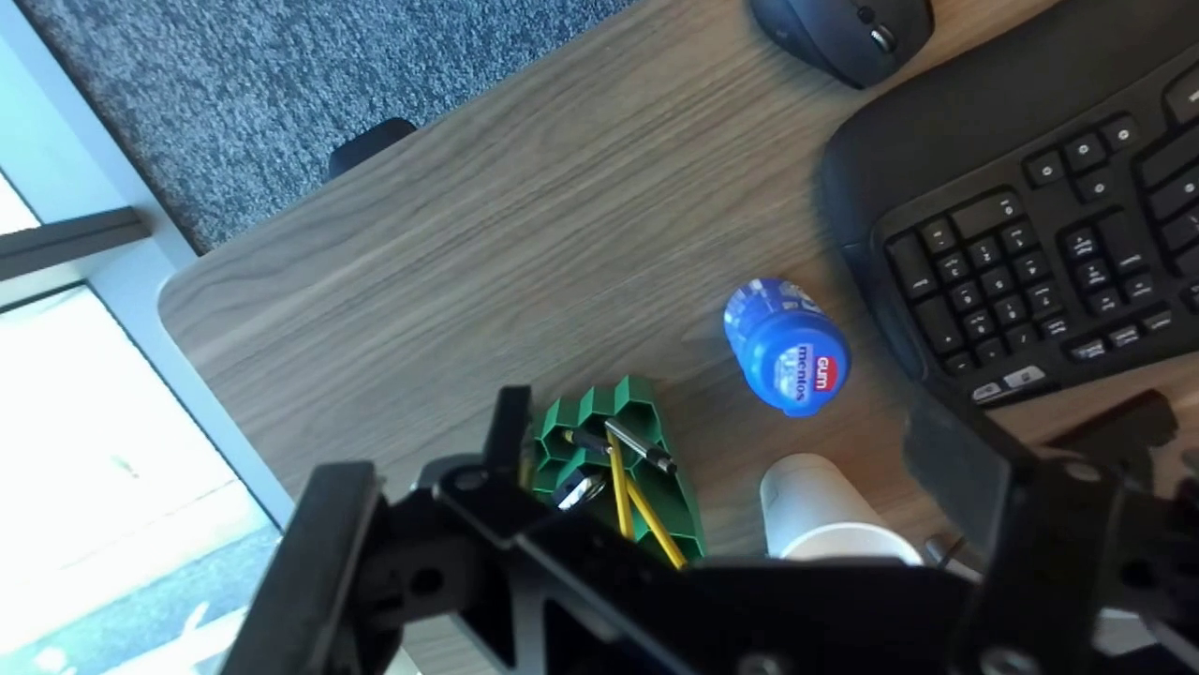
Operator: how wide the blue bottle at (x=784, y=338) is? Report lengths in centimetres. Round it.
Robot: Somewhere near 5 cm.
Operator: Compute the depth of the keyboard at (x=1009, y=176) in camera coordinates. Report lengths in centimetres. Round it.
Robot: Approximately 39 cm.
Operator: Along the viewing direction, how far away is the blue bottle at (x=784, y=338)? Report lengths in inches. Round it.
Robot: Approximately 14 in.
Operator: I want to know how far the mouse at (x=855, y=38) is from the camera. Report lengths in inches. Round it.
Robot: I'd estimate 15 in.
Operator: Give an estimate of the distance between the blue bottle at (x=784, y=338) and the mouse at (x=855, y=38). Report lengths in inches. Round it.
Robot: My estimate is 7 in.
